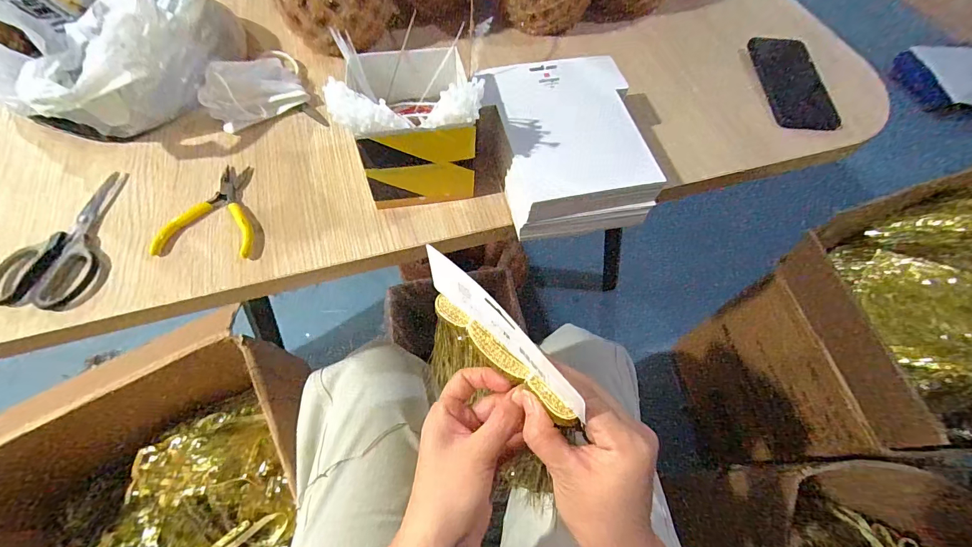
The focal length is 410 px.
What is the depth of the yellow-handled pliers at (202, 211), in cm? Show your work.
Edges: (150, 242), (254, 242)
Actual size across the view ≈ 10.1 cm
Size in pixels = 254 − 150 = 104 px
Distance from the camera = focal length × actual size / size in pixels = 410 × 10.1 / 104 = 39.8 cm
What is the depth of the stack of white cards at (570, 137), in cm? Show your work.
Edges: (555, 60), (596, 230)
Actual size across the view ≈ 18.2 cm
Size in pixels = √((596 − 555)² + (230 − 60)²) = 175 px
Distance from the camera = focal length × actual size / size in pixels = 410 × 18.2 / 175 = 42.6 cm
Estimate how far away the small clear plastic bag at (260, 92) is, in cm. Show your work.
Edges: (201, 105), (298, 67)
Actual size across the view ≈ 11.6 cm
Size in pixels = √((298 − 201)² + (105 − 67)²) = 104 px
Distance from the camera = focal length × actual size / size in pixels = 410 × 11.6 / 104 = 45.7 cm
